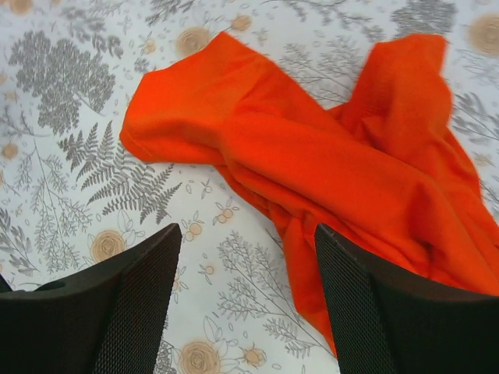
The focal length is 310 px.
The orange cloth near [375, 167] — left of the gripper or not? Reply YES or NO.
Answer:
NO
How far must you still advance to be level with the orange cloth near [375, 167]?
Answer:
Approx. 7.5 cm
